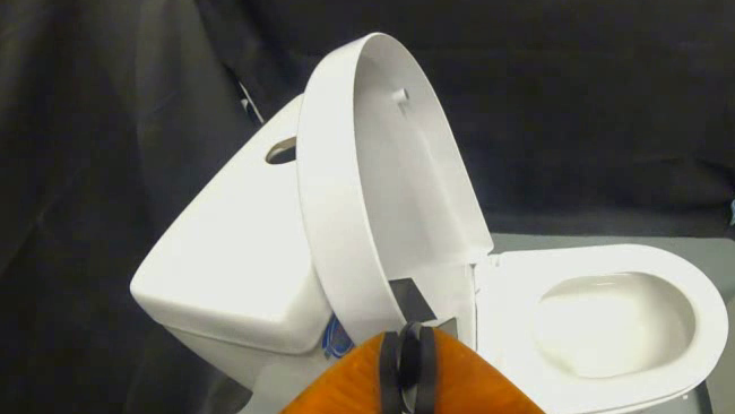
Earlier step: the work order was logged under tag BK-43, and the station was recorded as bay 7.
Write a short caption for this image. Orange gripper in front of a white toilet
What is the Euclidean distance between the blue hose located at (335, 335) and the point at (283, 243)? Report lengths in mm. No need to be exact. 76 mm
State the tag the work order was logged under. BK-43
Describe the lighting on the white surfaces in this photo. Bright, with some washed-out areas
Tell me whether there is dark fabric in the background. Yes, dark fabric hangs in the background.
